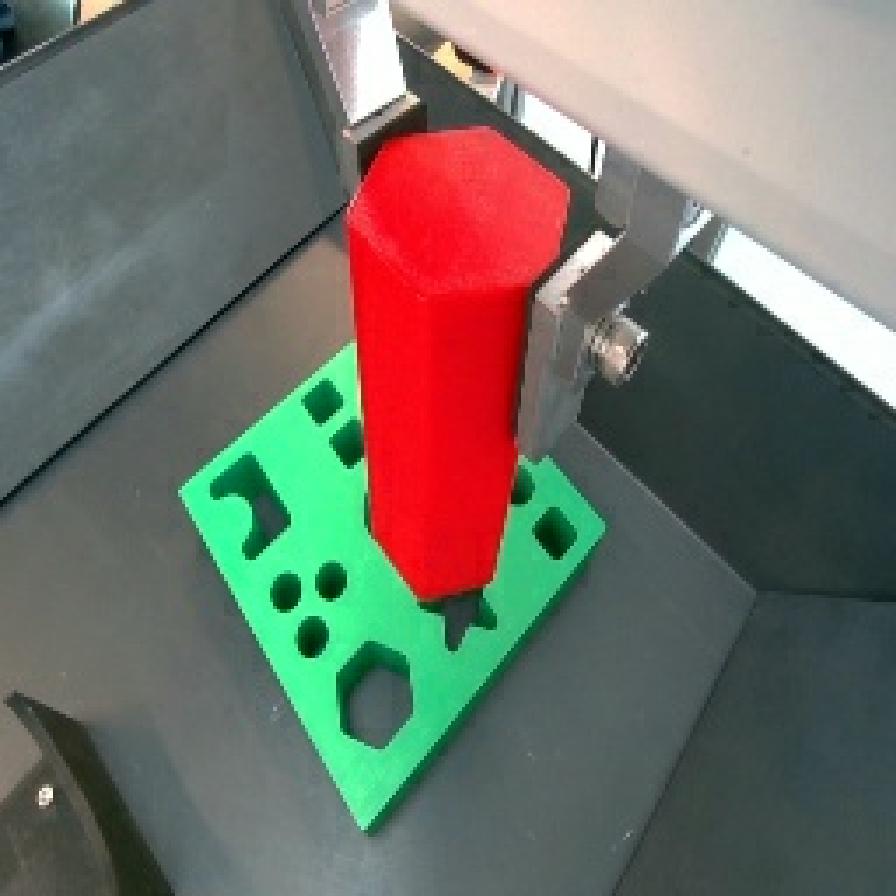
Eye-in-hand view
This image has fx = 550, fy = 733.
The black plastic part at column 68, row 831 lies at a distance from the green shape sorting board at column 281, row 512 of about 0.21 m.
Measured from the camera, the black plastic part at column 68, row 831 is 0.36 m away.
